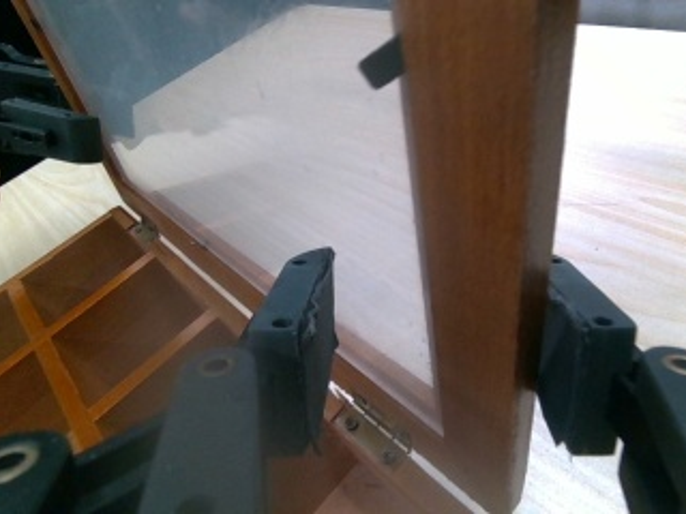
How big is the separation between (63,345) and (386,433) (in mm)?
166

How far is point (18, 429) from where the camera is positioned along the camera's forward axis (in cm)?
22.1

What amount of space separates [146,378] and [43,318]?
8.6cm

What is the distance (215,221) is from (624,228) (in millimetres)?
189

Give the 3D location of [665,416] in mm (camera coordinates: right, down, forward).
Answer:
(42, 21, 57)

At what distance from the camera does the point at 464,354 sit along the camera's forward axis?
0.077 m

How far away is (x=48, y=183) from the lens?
18.53 inches

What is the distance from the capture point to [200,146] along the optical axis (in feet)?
0.488

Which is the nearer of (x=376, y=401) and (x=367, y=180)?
(x=367, y=180)

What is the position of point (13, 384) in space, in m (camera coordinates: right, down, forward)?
(-0.143, 0.056, 0.215)

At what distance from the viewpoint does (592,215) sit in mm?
229

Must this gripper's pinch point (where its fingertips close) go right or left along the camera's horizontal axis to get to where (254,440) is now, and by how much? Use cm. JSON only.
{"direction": "left", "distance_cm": 2.9}

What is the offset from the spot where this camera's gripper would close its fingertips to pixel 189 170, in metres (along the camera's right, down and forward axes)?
(-0.073, -0.040, 0.061)

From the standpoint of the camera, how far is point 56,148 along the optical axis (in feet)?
0.731

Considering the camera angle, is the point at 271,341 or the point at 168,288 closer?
the point at 271,341

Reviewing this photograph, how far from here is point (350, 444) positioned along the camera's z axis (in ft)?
0.425

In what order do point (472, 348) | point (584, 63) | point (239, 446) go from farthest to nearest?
point (584, 63), point (472, 348), point (239, 446)

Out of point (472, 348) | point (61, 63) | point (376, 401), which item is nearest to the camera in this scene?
point (472, 348)

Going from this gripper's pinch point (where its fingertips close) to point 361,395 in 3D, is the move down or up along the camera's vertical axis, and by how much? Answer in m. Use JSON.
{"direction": "down", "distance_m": 0.031}

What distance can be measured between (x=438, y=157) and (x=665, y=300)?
179 millimetres

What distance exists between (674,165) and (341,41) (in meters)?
0.244

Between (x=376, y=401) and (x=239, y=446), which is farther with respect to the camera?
(x=376, y=401)

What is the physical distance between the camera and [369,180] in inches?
2.96

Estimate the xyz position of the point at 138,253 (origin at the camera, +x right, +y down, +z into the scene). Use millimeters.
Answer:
(-117, -2, 279)

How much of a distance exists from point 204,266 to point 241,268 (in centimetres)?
4.0

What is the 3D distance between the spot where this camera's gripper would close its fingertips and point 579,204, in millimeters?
168

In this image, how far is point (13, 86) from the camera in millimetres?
260
